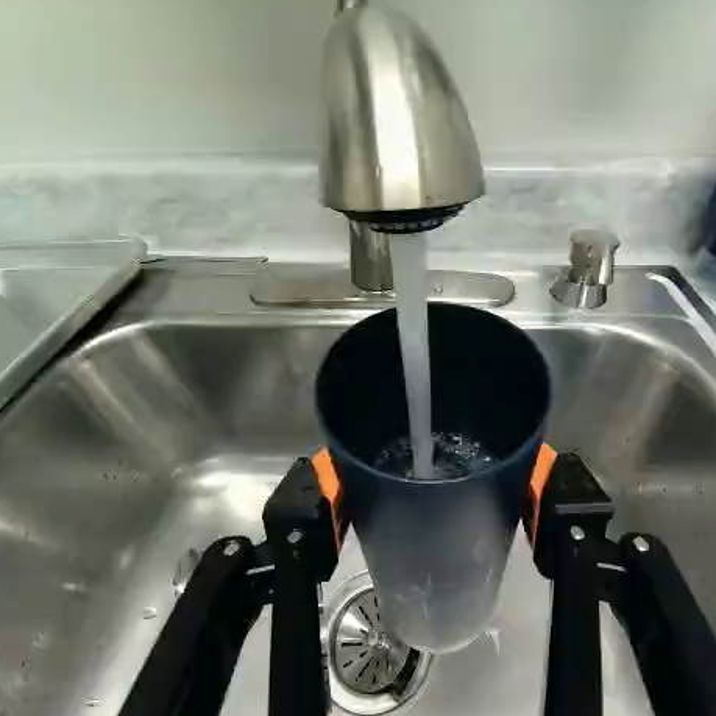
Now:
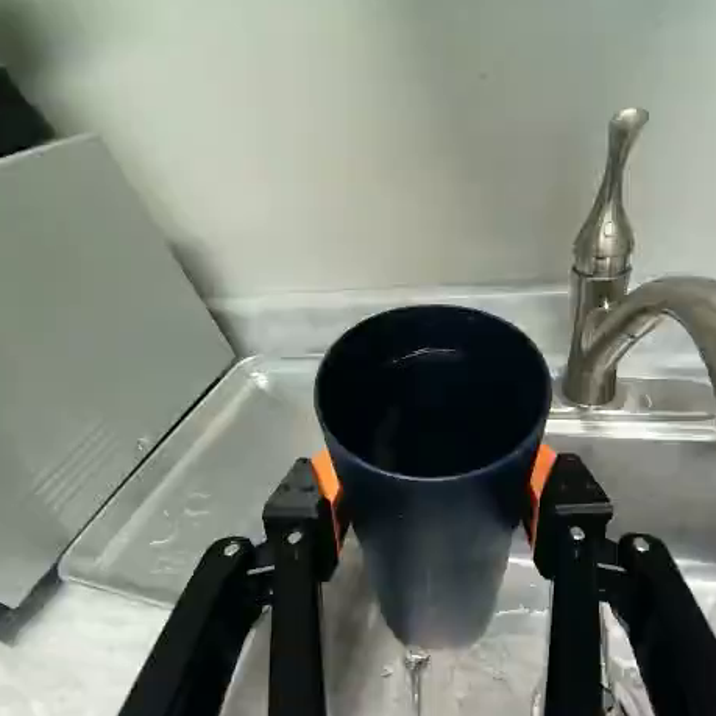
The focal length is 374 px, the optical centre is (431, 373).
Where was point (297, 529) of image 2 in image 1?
on the gripper
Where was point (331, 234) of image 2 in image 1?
[57, 72]
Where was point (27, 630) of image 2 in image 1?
out of view
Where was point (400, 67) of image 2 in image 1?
out of view
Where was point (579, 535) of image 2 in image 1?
on the gripper
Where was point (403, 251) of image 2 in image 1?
[159, 102]
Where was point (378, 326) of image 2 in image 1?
moved
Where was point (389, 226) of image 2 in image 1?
[132, 63]
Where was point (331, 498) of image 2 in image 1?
on the gripper
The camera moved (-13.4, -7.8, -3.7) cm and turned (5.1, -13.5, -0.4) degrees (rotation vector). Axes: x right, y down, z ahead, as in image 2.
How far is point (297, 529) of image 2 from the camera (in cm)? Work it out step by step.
Same point in image 1: it moves with the camera, so can't triangulate
Estimated depth ≈ 12.2 cm
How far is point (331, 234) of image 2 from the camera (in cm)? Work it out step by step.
Same point in image 1: (57, 72)
Lens distortion: too large to triangulate
Estimated depth ≈ 46.8 cm
